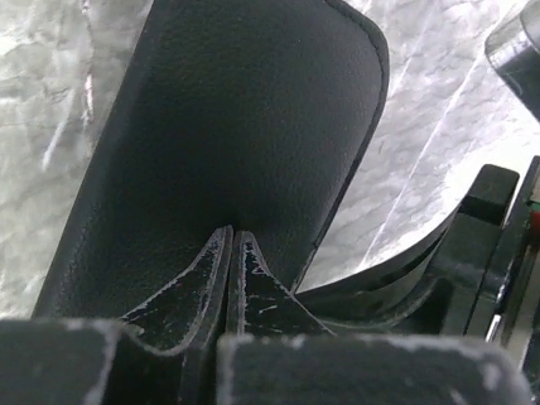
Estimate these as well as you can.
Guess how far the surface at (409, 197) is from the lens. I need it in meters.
0.241
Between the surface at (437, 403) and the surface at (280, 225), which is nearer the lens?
surface at (437, 403)
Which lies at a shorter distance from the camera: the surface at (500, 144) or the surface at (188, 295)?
surface at (188, 295)
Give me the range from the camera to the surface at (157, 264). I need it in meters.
0.159
